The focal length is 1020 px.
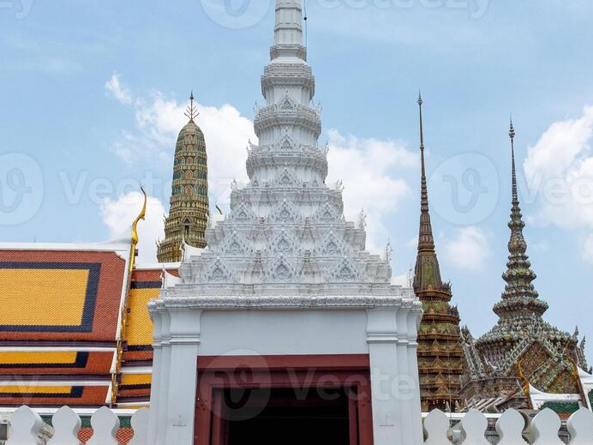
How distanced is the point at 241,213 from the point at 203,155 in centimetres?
4033

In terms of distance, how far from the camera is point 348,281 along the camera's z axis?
35.2 feet

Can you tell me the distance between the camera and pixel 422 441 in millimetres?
10681

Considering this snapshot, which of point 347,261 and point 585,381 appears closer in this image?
point 347,261

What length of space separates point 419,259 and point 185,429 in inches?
1391

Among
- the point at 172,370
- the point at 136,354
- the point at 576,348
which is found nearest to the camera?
the point at 172,370

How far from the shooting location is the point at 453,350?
41231 mm

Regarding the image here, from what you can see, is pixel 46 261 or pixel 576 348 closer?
pixel 46 261

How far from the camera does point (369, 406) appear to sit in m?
10.4

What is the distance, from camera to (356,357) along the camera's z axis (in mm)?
10487

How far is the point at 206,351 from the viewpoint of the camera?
10577mm

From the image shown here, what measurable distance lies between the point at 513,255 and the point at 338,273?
1478 inches

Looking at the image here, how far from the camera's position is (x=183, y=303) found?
10.6m

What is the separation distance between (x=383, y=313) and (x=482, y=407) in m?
22.0

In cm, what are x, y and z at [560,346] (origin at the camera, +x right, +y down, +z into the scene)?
(1089, 512, 4202)

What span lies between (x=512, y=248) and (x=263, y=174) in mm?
36686

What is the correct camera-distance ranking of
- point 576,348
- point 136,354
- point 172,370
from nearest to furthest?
1. point 172,370
2. point 136,354
3. point 576,348

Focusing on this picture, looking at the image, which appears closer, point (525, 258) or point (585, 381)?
point (585, 381)

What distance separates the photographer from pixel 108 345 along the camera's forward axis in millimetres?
18321

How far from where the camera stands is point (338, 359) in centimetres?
1050

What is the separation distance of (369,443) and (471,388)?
31771 millimetres

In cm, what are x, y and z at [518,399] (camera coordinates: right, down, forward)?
(597, 476, 2737)

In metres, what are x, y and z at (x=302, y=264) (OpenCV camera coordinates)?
(0.07, 0.45, 10.90)
